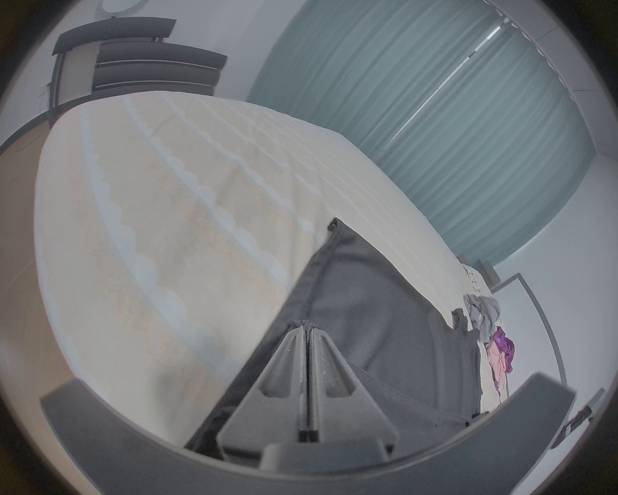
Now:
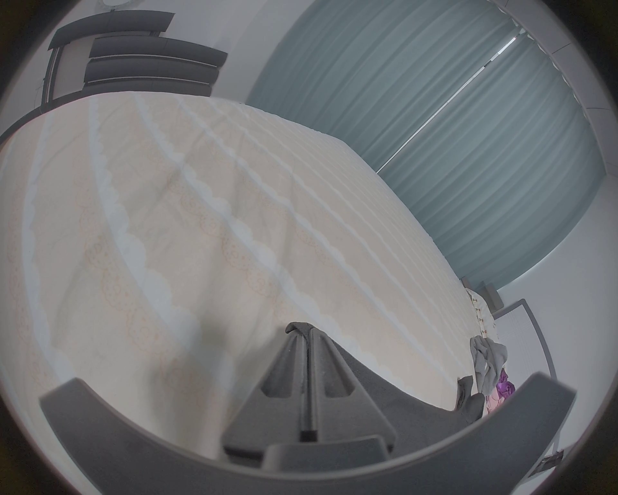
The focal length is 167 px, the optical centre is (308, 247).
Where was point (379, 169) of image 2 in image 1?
[375, 158]
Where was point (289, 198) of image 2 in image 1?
[317, 167]
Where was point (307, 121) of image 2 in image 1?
[306, 116]
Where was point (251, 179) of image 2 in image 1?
[295, 155]
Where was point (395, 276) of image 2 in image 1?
[389, 221]
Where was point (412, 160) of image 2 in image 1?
[406, 147]
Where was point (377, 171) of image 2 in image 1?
[374, 160]
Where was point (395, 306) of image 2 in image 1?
[390, 235]
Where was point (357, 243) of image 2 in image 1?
[360, 197]
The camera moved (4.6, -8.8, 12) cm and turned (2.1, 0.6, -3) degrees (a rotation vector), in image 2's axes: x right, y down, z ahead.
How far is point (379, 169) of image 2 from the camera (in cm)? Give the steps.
In image 1: (375, 158)
Lens distortion: too large to triangulate
Depth by eye ≈ 124.6 cm
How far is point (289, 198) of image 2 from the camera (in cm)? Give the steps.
In image 1: (317, 167)
Lens distortion: small
Corrected for the turn = (317, 167) rotated by (-2.1, -0.6, 3) degrees = (319, 175)
Shift in x = 319 − 289 = 30 px
Pixels from centre = 319 − 308 = 11 px
Depth = (focal length × move right − pixels from centre × move ahead) / shift = (167 × 4.6 − 11 × 12) / 30 = (768.2 − 132) / 30 = 636.2 / 30 = 21.2 cm
